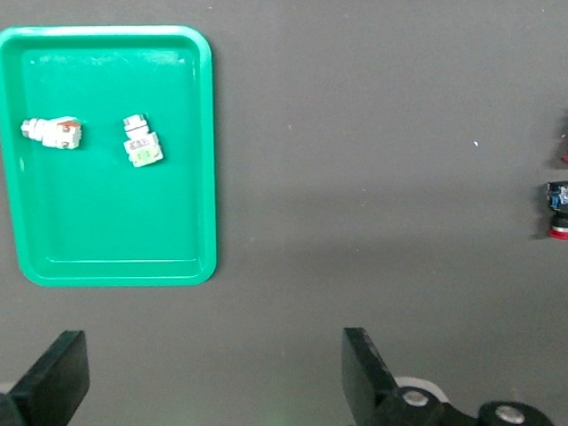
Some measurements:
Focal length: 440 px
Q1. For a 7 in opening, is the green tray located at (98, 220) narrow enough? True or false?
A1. false

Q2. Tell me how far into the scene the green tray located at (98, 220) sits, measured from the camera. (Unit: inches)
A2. Depth: 23.7 in.

